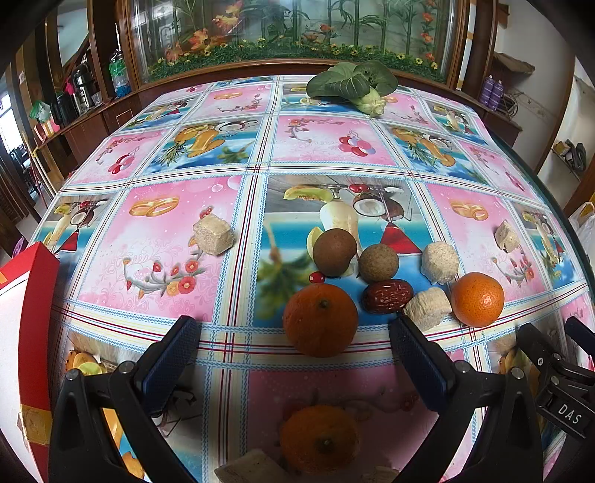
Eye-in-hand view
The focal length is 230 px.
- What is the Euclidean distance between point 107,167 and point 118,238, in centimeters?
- 16.2 centimeters
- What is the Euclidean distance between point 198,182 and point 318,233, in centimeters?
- 11.7 centimeters
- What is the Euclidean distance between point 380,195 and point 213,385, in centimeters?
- 17.5 centimeters
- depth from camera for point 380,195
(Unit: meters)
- 0.174 meters
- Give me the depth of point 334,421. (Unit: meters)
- 0.067 meters
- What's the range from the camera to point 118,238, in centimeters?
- 14.8 centimeters
